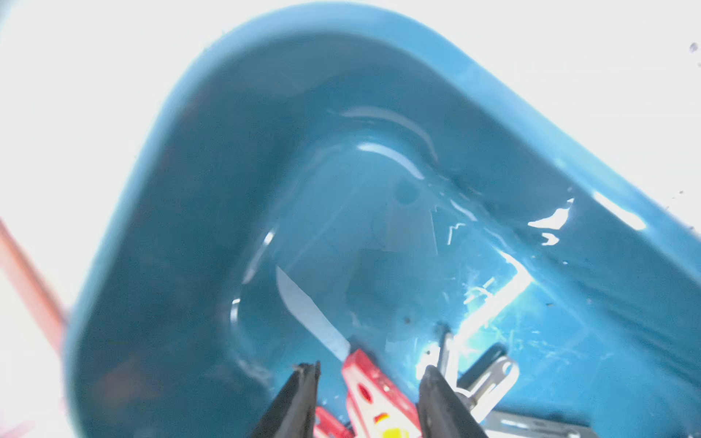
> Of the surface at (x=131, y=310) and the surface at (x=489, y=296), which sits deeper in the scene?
the surface at (x=489, y=296)
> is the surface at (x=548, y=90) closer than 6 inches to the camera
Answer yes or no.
yes
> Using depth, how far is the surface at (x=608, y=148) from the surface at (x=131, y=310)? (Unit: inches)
7.2 inches
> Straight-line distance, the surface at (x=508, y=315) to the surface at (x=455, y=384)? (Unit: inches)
1.6 inches
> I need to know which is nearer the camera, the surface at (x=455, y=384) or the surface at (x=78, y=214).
the surface at (x=455, y=384)
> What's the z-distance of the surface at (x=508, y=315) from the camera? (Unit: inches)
4.4 inches
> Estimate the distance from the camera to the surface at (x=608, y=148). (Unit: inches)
3.7 inches
